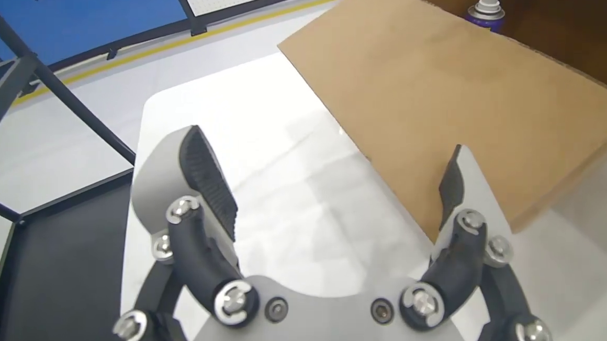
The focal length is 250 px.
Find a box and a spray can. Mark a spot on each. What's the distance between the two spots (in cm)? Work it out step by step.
Box: at (414, 81), depth ≈ 16.9 cm
Spray can: at (486, 12), depth ≈ 29.5 cm
Gap across the image ≈ 17.4 cm
Depth gap = 29.5 - 16.9 = 12.6 cm
Total distance = √(gap across the image² + depth gap²) = √(17.4² + 12.6²) = 21.5 cm
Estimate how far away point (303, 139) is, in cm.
33.0
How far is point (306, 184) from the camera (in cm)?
28.6
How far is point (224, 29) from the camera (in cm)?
217.0
